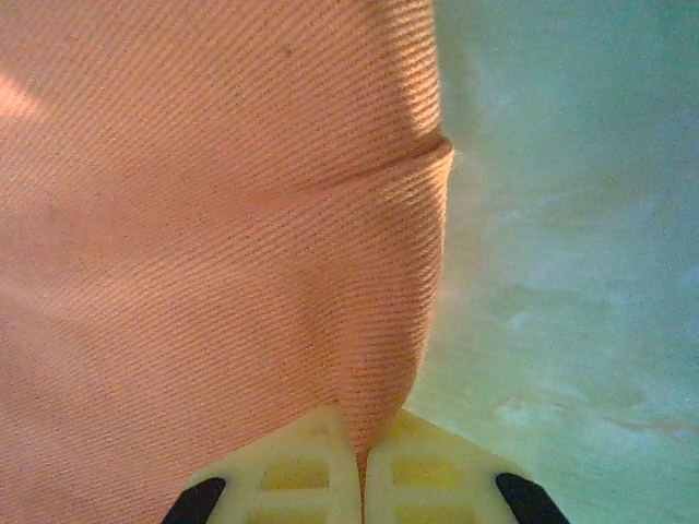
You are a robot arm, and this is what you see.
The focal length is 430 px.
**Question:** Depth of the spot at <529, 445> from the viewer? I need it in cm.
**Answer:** The depth is 8.5 cm.

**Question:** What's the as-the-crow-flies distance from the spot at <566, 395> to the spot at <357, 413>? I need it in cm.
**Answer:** ~4.0 cm

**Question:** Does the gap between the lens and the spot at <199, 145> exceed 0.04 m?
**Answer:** Yes

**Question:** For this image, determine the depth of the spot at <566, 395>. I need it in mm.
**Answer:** The depth is 79 mm.

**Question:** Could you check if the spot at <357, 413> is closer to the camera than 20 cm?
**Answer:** Yes

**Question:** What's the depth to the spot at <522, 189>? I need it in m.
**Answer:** 0.076 m from the camera.

